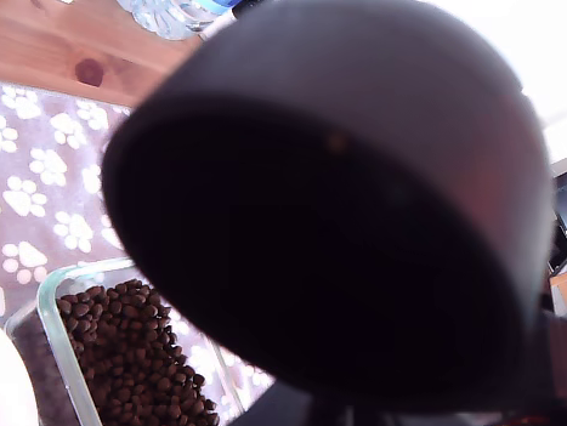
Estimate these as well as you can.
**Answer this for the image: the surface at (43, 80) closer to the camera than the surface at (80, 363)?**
Nope

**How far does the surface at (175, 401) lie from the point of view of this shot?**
About 37.7cm.

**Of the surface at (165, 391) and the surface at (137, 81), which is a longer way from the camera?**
Farther: the surface at (137, 81)

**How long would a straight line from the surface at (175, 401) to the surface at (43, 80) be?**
It comes to 29.1cm.

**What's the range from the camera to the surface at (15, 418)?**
Maybe 27.7cm.

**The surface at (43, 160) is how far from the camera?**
Around 44.0cm.

